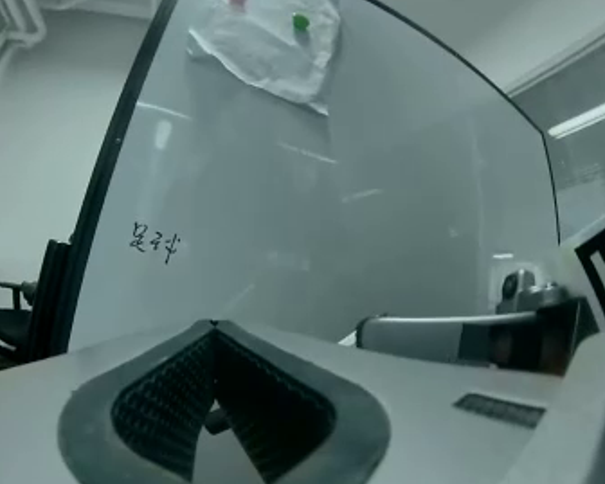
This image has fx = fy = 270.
What's the range from the camera to the spot at column 344, row 371 in meters?
=> The camera is 0.076 m from the spot at column 344, row 371.
Give me the range from the camera to the spot at column 335, row 333. [meters]
=> 0.334 m or so.
Say which is nearer to the lens: the spot at column 316, row 18 or the spot at column 35, row 303.
=> I'd say the spot at column 35, row 303.
Tell me the distance from the viewpoint to the spot at column 144, row 231. [meters]
=> Approximately 0.231 m.
How far does the spot at column 38, row 247 lie from the point of view of this shot in meters?
=> I'd estimate 1.399 m.
How far is the spot at column 112, row 20 from me, looking through this camera in meters?
=> Estimated at 1.597 m.
I'm wondering how far the spot at column 144, row 231 is from the spot at column 344, row 371. [meters]
=> Estimated: 0.228 m.
